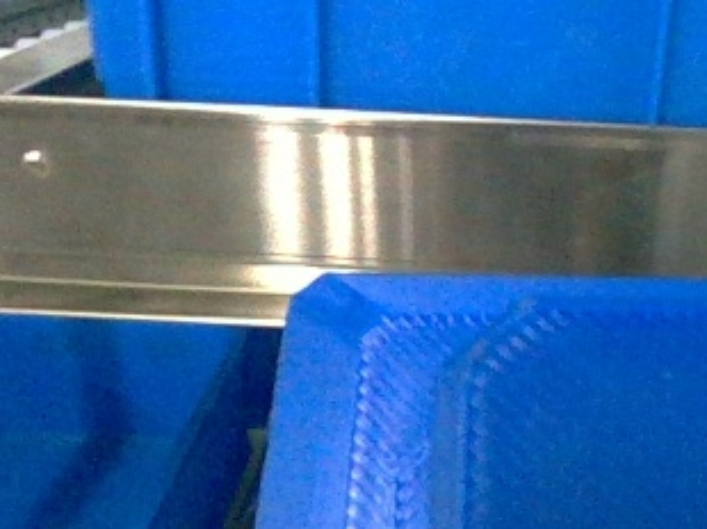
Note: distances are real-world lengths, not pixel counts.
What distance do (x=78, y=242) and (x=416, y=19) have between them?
16.3 cm

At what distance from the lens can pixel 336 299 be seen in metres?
0.081

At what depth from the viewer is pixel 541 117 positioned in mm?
365

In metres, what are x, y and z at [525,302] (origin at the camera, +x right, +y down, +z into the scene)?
(0.015, 0.003, 0.079)

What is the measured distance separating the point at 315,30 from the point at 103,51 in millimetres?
90

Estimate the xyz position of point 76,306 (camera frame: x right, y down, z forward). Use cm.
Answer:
(-11.6, 1.8, 41.3)

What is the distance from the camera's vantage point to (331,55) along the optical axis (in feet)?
1.207

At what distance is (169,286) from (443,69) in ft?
0.472

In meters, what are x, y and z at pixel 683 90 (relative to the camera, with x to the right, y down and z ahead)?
(0.130, -0.069, 0.351)

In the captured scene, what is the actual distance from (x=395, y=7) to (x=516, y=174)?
0.079m

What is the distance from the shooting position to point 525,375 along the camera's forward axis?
75 mm

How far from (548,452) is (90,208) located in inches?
13.15

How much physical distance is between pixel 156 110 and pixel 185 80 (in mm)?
39

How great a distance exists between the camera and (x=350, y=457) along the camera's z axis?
0.244 feet

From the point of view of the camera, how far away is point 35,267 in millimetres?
403

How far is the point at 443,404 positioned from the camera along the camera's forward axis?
75mm

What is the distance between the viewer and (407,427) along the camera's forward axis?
0.075 metres

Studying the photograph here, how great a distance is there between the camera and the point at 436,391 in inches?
2.99
